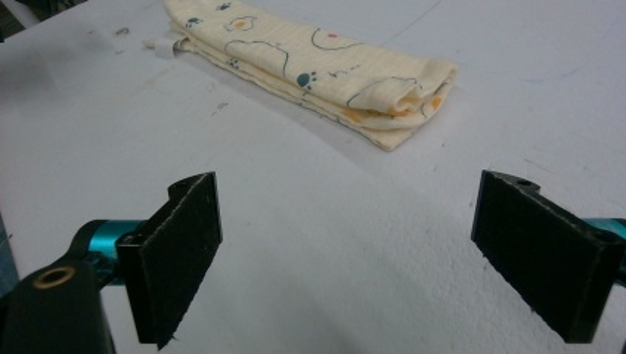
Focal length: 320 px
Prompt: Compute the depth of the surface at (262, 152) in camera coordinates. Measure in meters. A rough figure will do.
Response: Its depth is about 0.21 meters.

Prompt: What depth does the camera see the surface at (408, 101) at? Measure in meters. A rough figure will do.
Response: I'd say 0.18 meters.

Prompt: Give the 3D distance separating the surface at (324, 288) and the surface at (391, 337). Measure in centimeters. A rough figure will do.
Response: It comes to 3 centimeters.

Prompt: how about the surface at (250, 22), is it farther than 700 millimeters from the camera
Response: No.

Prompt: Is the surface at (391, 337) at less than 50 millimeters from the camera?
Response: No.

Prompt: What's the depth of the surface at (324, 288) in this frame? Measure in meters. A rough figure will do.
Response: About 0.15 meters.

